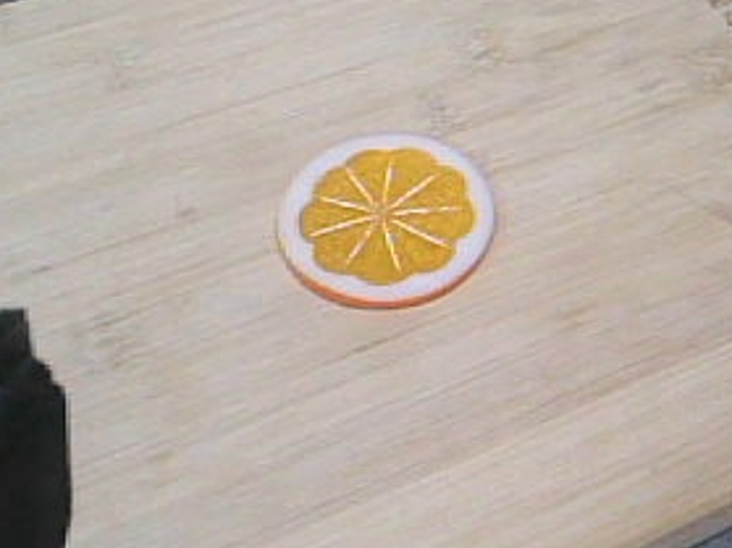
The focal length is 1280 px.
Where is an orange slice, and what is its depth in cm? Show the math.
Pixel: (389, 218)
Edge pixels: (279, 220), (494, 220)
Span in the image = 494 - 279 = 215 px
Real span ≈ 5.7 cm
Distance from the camera = focal length * real span / span in the image = 1280 * 5.7 / 215 = 33.9 cm
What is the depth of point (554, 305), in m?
0.33
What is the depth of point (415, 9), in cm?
40.4
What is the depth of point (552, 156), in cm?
36.2
